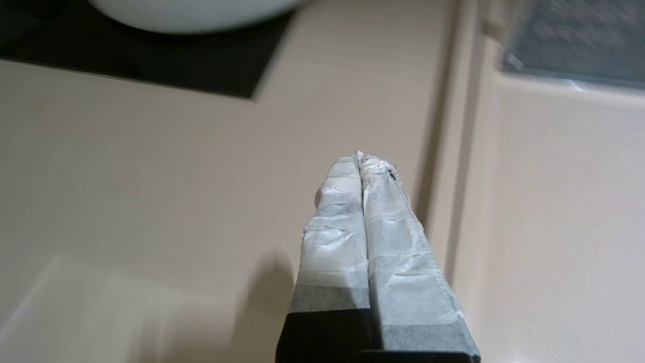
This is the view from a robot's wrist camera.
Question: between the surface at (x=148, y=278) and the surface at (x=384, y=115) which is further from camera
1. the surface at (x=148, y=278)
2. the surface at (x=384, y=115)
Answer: 2

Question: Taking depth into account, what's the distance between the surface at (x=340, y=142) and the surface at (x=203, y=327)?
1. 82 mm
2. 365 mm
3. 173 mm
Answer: 3

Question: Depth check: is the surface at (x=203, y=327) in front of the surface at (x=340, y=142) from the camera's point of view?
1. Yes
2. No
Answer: 1

